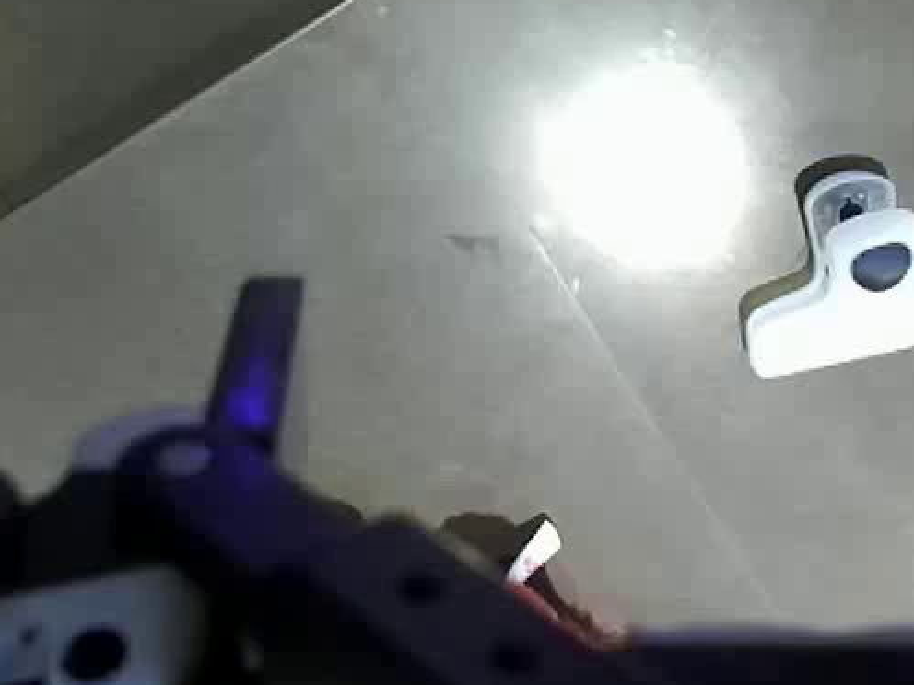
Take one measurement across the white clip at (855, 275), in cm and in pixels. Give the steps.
Physical size ~ 7.5 cm
Endpoints: (829, 158), (873, 356)
Apparent size = sqrt((873 - 829)**2 + (356 - 158)**2) = 203 px
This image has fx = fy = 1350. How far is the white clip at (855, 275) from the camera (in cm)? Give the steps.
Distance from the camera = focal length * physical size / apparent size = 1350 * 7.5 / 203 = 49.9 cm
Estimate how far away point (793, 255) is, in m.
0.51
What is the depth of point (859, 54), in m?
0.49
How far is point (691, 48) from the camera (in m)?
0.50
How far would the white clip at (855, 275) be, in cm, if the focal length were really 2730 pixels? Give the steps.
Distance from the camera = focal length * physical size / apparent size = 2730 * 7.5 / 203 = 100.9 cm
